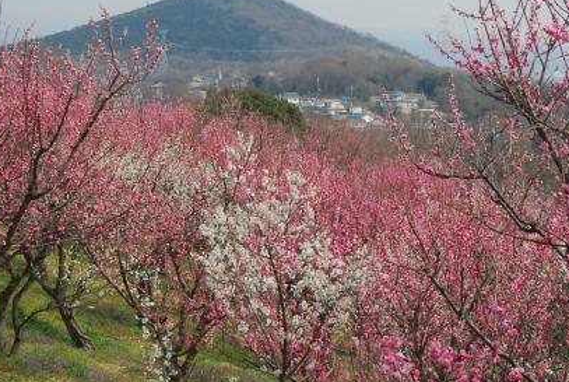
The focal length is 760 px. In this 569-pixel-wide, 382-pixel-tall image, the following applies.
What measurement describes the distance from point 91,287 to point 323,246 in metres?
10.7

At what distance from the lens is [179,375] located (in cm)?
1231

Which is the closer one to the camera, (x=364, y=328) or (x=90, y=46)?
(x=364, y=328)

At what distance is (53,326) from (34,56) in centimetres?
1167

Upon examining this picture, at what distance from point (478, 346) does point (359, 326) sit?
1617mm

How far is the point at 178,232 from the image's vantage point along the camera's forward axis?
50.6 ft

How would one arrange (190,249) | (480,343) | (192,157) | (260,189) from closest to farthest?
(480,343), (260,189), (190,249), (192,157)

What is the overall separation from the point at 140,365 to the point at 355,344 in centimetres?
887

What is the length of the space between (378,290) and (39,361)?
25.6 ft

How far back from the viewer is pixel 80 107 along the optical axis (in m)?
17.9

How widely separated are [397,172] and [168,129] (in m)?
10.7

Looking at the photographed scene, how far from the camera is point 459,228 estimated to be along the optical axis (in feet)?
35.7

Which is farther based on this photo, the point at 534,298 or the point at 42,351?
the point at 42,351

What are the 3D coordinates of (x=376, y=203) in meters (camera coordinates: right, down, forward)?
(3.02, 0.41, 24.69)

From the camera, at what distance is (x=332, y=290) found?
10112 millimetres

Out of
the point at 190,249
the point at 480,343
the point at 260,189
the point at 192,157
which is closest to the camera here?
the point at 480,343

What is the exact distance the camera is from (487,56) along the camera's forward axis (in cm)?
477

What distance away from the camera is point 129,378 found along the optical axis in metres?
15.9

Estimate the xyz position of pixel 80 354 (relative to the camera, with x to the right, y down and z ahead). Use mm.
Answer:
(-4394, 3551, 16963)

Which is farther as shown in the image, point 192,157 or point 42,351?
point 192,157

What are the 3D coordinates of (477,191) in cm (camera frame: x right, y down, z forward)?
(329, 0, 1270)

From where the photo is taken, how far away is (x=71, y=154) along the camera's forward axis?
7.88m

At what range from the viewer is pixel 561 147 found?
17.3 feet
